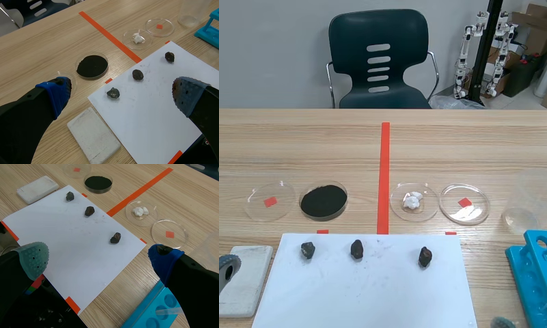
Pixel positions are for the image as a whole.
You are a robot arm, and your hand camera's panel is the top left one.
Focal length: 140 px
Tell me the distance between the point at x=138, y=100 and the white block at x=93, y=133.
Answer: Approx. 12.1 cm
I need to know if the white block at x=93, y=133 is closer than 40 cm to the camera.
Answer: Yes
Depth reading at the point at x=209, y=105?
Answer: Approx. 7.5 cm
If I'm looking through this camera, how far away is the point at x=101, y=115?
Answer: Approx. 29.0 cm
What's the depth to the point at x=57, y=60?
Answer: Approx. 38.4 cm
